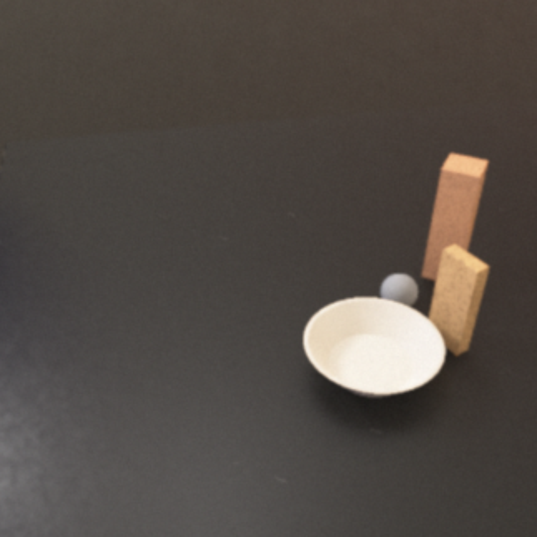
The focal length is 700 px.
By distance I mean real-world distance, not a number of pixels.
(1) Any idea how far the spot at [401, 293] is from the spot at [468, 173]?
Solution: Approximately 140 mm.
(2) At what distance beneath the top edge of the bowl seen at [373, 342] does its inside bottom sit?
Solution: Approximately 28 mm.
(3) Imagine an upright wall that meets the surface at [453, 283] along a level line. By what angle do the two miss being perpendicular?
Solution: Approximately 90 degrees.
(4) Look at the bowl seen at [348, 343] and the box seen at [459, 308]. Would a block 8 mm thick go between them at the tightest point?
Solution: Yes.
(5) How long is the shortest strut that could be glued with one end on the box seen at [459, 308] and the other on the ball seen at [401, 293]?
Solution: Approximately 30 mm.
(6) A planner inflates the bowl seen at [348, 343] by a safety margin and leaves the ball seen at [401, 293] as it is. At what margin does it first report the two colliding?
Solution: Approximately 20 mm.
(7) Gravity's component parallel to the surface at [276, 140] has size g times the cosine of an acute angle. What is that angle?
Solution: Approximately 90 degrees.
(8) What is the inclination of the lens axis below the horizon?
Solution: Approximately 37 degrees.
